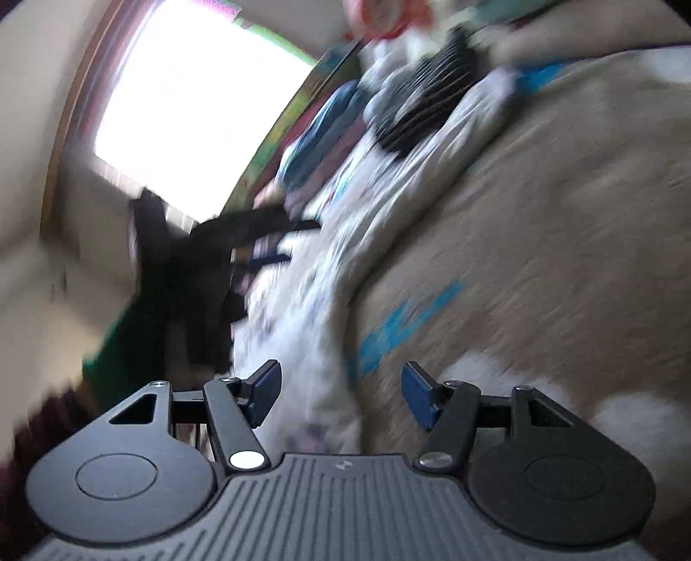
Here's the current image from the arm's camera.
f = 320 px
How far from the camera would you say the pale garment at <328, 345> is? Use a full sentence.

The camera is separated from the pale garment at <328, 345> by 22.2 cm.

